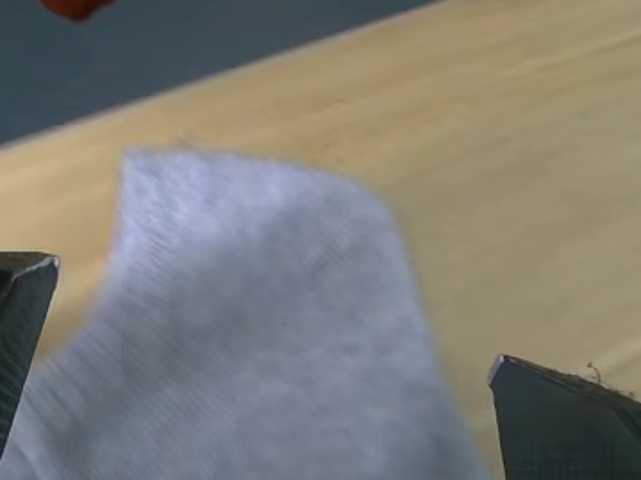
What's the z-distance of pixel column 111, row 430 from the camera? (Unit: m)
0.131 metres

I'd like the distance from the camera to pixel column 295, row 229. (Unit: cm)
16.1 centimetres

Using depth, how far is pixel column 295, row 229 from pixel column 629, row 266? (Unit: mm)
86 millimetres

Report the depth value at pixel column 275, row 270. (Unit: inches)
6.1 inches

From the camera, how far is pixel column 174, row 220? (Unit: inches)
6.2 inches

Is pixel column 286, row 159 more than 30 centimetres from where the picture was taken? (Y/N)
N

